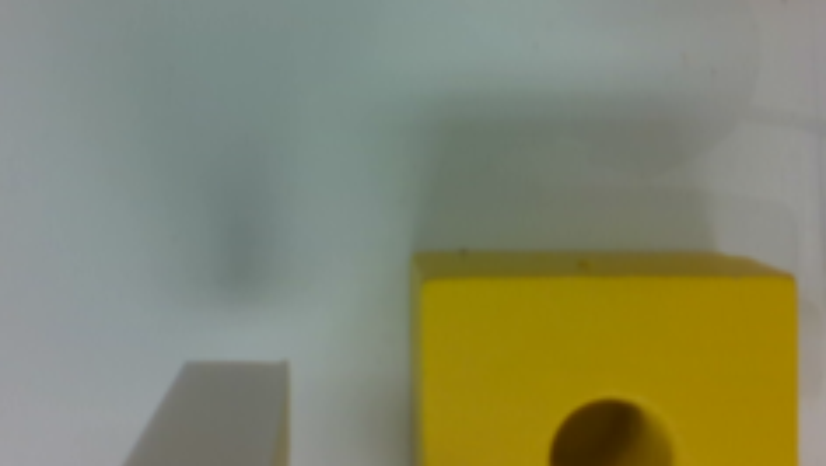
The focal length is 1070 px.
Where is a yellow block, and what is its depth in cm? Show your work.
Position in the image: (593, 390)
Edge pixels: (418, 392), (796, 392)
Apparent span = 796 - 418 = 378 px
Real span ≈ 5.0 cm
Depth = focal length * real span / apparent span = 1070 * 5.0 / 378 = 14.2 cm
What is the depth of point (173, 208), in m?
0.171
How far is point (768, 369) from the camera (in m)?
0.143
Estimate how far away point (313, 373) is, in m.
0.171
